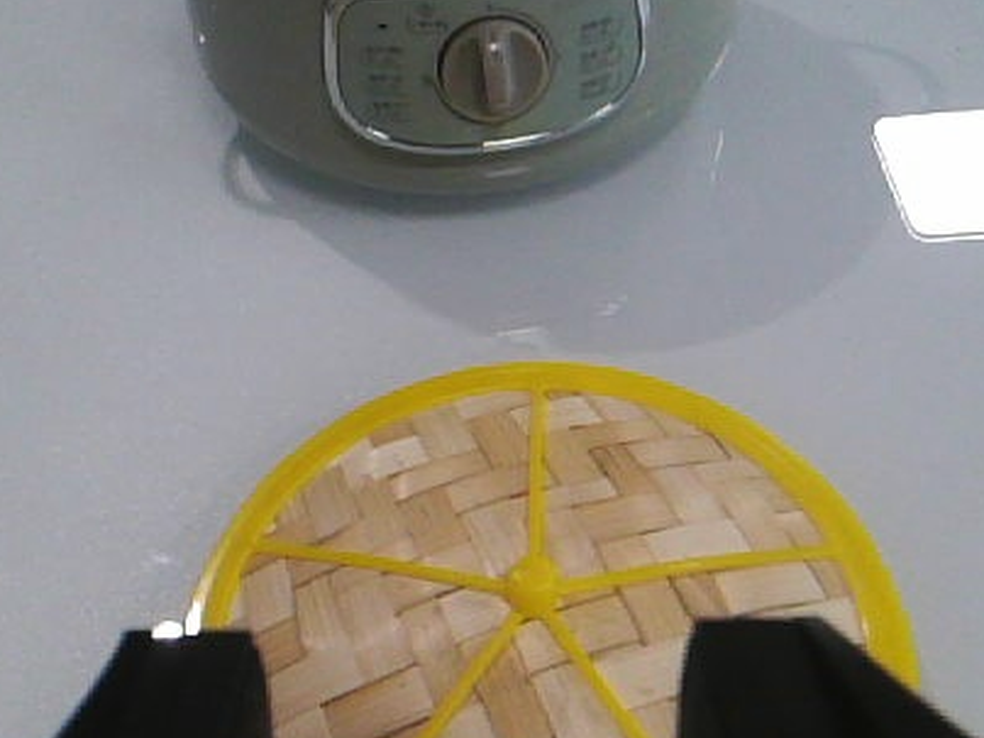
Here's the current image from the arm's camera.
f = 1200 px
Query: the depth at the central knob at <492, 74> in millimetres? Leave out the unit.
Result: 439
Query: need width of the central knob at <492, 74>
Answer in millimetres. Leave out the unit.
Result: 40
Query: The woven bamboo lid at <470, 575> from the central knob at <492, 74>, distance in millimetres? Leave out the unit.
Result: 187
